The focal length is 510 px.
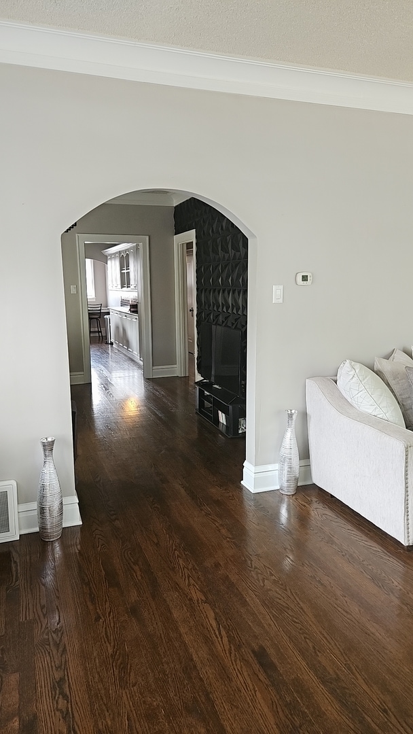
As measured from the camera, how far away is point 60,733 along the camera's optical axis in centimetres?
165

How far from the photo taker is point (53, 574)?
8.27 ft

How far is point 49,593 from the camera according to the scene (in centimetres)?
237

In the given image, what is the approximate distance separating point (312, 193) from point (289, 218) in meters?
0.24

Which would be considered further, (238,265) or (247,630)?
(238,265)

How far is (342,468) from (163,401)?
130 inches

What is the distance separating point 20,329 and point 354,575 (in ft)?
7.10

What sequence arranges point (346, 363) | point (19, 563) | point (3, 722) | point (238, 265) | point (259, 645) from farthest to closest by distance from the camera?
point (238, 265) > point (346, 363) > point (19, 563) > point (259, 645) > point (3, 722)

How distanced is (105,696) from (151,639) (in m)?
0.31

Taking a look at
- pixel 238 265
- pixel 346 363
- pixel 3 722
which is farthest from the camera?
pixel 238 265

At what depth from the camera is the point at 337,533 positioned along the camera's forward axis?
2.91 m

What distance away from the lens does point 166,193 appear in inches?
275

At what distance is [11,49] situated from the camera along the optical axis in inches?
101

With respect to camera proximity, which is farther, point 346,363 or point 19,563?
point 346,363

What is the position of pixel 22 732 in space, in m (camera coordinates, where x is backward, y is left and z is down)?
(-1.66, 0.60, 1.19)

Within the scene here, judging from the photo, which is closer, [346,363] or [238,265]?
[346,363]

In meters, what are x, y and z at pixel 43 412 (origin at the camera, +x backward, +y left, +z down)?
(-2.92, 0.94, 0.26)

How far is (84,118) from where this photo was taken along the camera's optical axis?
2787mm

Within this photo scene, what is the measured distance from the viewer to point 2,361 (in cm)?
279

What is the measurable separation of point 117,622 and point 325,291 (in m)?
2.37

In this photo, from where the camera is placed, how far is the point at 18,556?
270 centimetres

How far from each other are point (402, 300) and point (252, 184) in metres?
1.41

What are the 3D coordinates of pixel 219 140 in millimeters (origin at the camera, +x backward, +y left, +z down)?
(-3070, -76, -1367)
